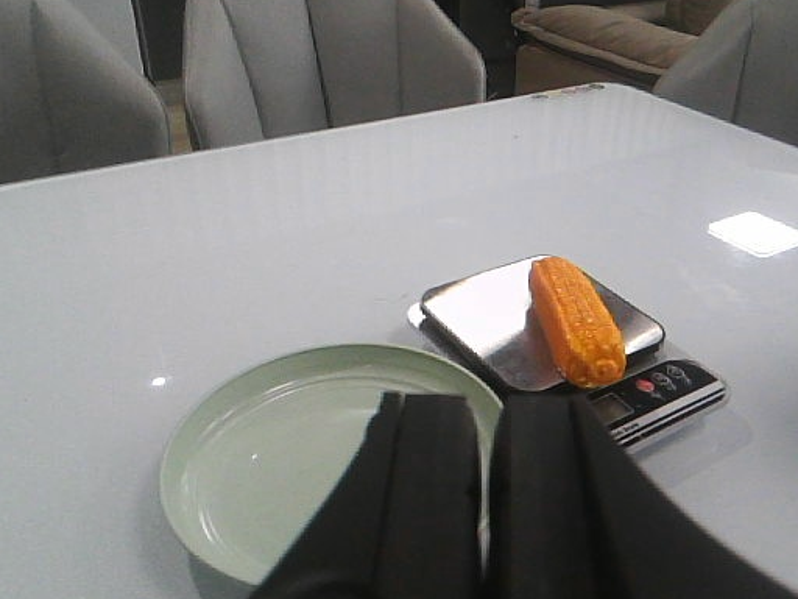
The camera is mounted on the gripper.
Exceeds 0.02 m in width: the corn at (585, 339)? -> yes
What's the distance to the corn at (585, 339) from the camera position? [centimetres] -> approx. 46.1 cm
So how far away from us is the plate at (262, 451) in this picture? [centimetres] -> approx. 45.8 cm
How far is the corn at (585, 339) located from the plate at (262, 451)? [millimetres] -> approx. 204 mm
